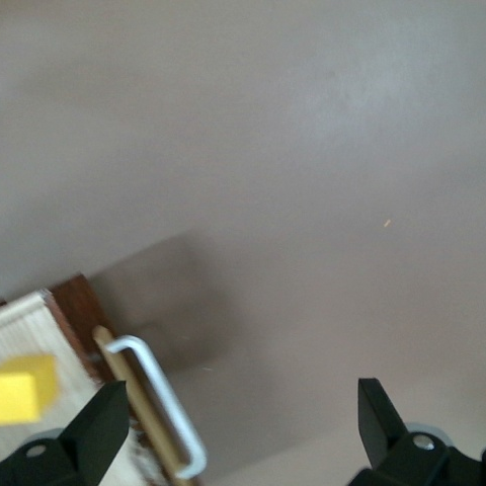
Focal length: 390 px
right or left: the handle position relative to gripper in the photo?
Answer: Left
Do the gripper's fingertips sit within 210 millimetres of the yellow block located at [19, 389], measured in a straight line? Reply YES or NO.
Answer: NO
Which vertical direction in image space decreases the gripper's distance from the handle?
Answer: Down
